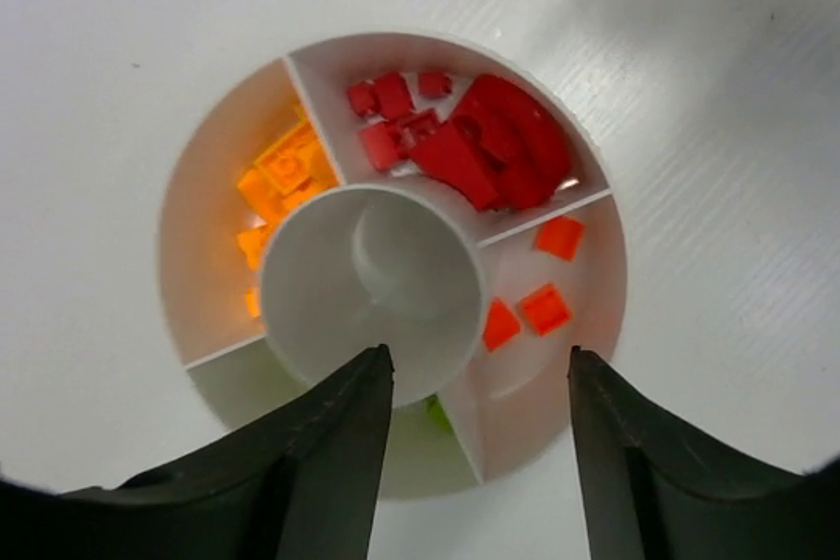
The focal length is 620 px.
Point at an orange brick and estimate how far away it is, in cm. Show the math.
Location: (542, 308)
Opposite edges: (533, 292), (556, 328)
Span in the image = √((556 - 533)² + (328 - 292)²) = 43 px
Actual span ≈ 1.7 cm
Distance = focal length × actual span / span in the image = 620 × 1.7 / 43 = 24.5 cm
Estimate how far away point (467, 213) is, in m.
0.19
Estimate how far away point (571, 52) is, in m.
0.26
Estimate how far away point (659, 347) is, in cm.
28.7
